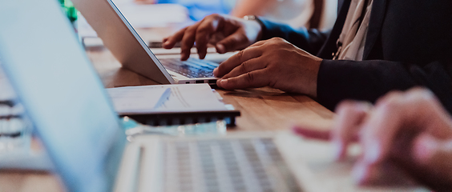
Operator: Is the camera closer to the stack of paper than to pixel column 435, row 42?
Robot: Yes.
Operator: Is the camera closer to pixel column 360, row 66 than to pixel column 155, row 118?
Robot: No.
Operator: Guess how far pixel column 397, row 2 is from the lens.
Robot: 1011 mm.
